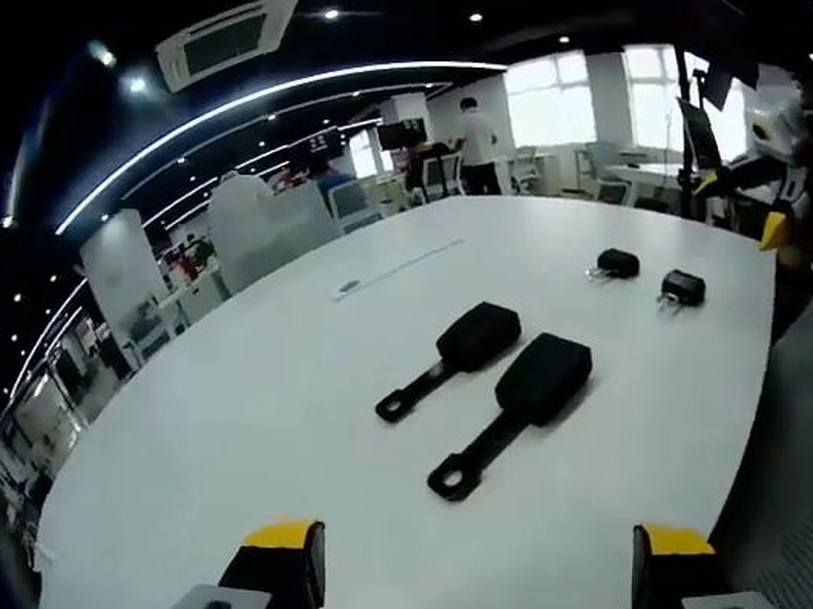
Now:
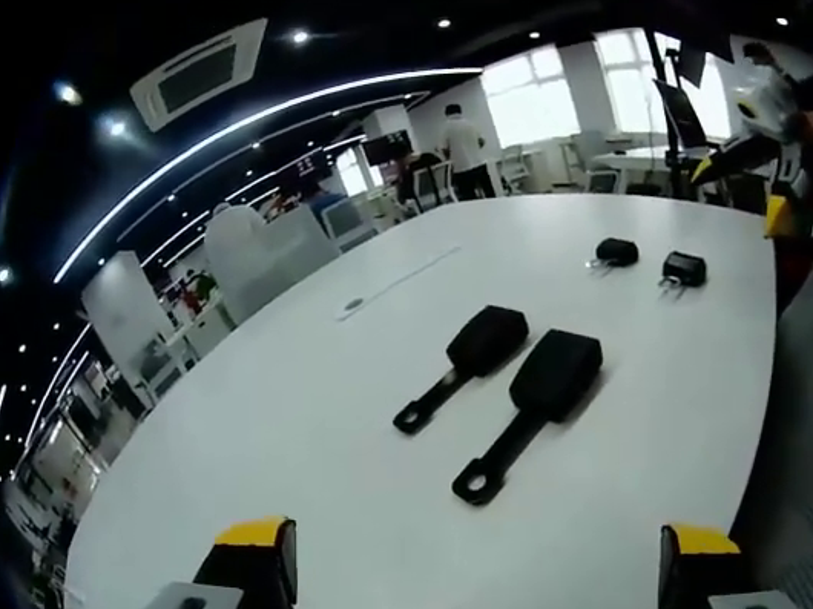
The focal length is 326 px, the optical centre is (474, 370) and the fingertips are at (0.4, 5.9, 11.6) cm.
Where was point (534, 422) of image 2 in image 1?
[516, 423]
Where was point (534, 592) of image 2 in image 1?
[506, 591]
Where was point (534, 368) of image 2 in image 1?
[522, 369]
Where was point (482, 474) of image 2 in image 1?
[459, 470]
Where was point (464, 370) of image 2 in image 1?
[451, 364]
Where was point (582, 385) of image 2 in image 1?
[568, 391]
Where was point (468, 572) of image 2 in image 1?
[440, 567]
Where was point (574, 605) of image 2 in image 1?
[545, 605]
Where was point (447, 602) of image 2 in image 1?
[418, 594]
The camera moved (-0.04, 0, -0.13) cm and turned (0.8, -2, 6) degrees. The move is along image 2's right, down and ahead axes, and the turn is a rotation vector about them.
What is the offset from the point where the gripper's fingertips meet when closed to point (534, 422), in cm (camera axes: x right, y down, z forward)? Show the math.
Same point in image 1: (516, 423)
Lens distortion: small
With the camera's turn undone = (516, 423) rotated by (-0.8, 2, -6) degrees = (533, 423)
Disparity in x = 533 - 534 = -1 px, too small to triangulate
Depth ≈ 22.8 cm
Right of the camera = (x - centre x) · depth / focal length = (534 - 474) · 22.8 / 326 = 4.2 cm
Down from the camera = (y - centre y) · depth / focal length = (422 - 370) · 22.8 / 326 = 3.6 cm
Offset = (right, down, depth) - fingertips = (4.2, 3.6, 22.8) - (0.4, 5.9, 11.6) = (3.8, -2.3, 11.2) cm
Between the fingers? no
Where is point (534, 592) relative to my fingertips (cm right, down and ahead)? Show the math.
Same point in image 1: (506, 591)
Lens distortion: too large to triangulate
Depth ≈ 14.4 cm
Right of the camera ≈ 3.2 cm
Down from the camera ≈ 12.0 cm
Offset = (right, down, depth) - fingertips = (3.2, 12.0, 14.4) - (0.4, 5.9, 11.6) = (2.8, 6.1, 2.8) cm
Between the fingers? no
